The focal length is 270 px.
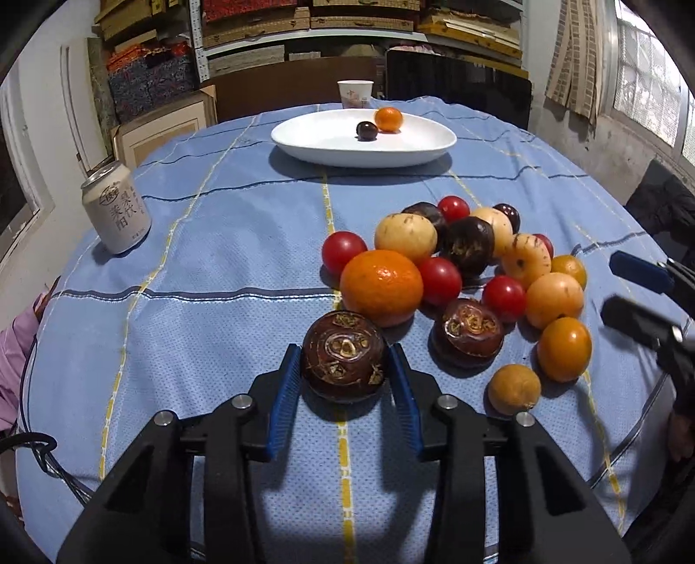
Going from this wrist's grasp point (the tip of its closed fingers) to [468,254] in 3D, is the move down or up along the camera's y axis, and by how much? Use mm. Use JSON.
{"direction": "up", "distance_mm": 55}

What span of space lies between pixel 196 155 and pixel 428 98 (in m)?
0.623

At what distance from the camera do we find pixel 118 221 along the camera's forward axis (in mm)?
190

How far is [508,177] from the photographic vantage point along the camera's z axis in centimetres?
29.5

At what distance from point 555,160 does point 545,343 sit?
46.6cm

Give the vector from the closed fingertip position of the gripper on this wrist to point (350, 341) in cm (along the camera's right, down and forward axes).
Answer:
(0.3, -1.2, -1.9)

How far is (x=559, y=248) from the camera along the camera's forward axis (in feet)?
0.637

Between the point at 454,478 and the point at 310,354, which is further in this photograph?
the point at 310,354

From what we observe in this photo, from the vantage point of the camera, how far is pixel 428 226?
6.31 inches

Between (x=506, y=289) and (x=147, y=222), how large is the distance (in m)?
0.332

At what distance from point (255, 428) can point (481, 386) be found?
11.6cm

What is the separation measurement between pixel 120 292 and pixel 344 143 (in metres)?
0.333

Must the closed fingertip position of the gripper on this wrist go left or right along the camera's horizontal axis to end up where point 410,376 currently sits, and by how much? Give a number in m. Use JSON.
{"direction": "right", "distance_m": 0.025}

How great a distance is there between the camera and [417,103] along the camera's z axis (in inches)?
22.82

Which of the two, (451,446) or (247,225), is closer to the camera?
(451,446)

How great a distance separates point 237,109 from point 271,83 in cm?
21.3

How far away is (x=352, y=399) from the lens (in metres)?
0.107

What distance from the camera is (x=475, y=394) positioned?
12.1 centimetres

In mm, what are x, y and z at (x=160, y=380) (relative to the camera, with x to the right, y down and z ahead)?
(-109, 56, 124)

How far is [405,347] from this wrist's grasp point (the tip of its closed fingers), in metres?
0.037

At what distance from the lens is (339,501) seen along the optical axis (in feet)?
0.293

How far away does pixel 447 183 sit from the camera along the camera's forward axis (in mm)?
271

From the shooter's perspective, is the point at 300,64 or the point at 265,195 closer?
the point at 265,195

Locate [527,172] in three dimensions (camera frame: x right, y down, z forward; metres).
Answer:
(0.258, -0.160, 0.284)

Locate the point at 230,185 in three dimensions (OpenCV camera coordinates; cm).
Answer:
(-13.5, -12.0, 28.3)

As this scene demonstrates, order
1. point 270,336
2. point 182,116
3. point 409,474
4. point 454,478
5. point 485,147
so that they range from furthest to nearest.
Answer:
point 182,116, point 485,147, point 270,336, point 409,474, point 454,478

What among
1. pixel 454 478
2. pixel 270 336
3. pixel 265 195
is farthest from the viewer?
pixel 265 195
